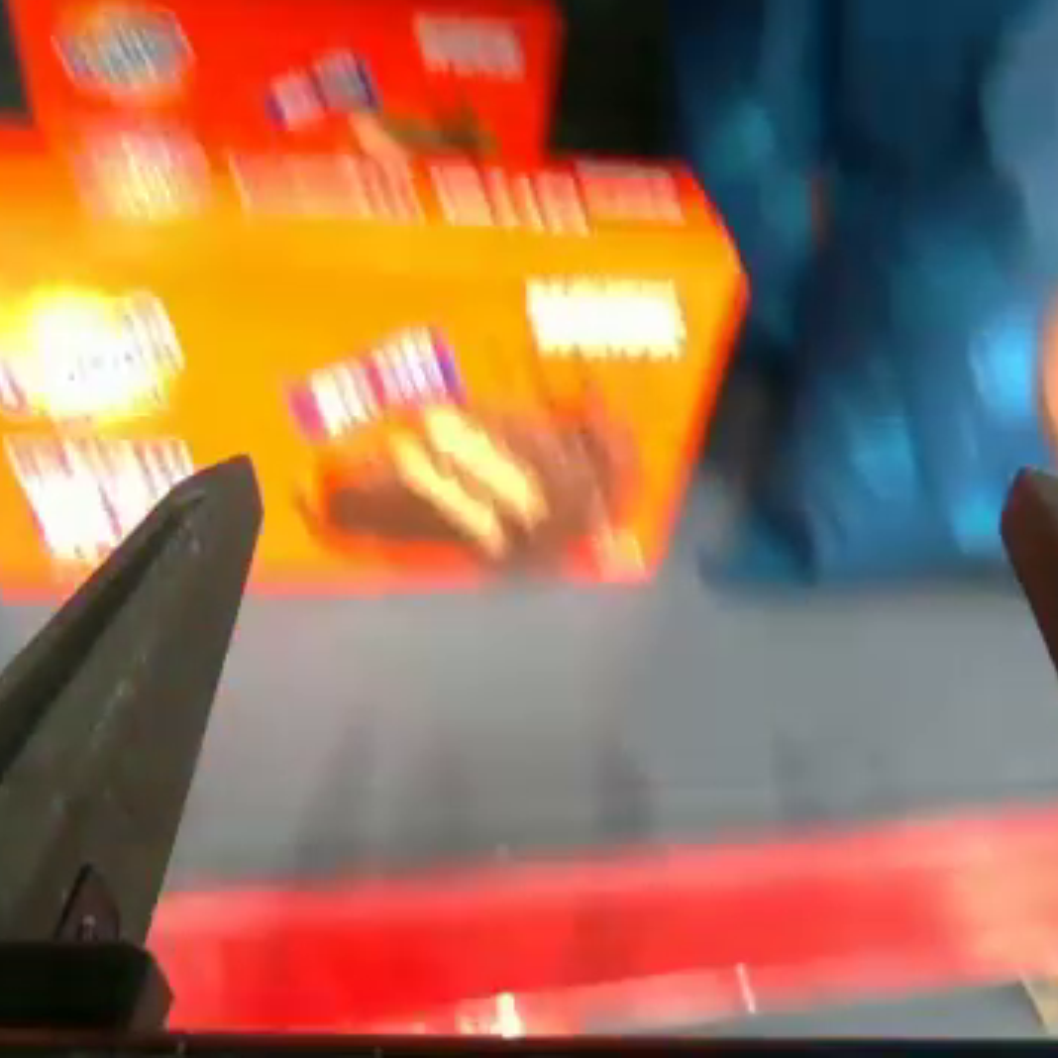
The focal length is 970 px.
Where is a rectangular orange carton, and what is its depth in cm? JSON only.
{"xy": [432, 328], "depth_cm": 22.3}
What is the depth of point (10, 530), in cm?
23.7
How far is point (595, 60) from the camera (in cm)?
41.0
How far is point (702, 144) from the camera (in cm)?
33.6
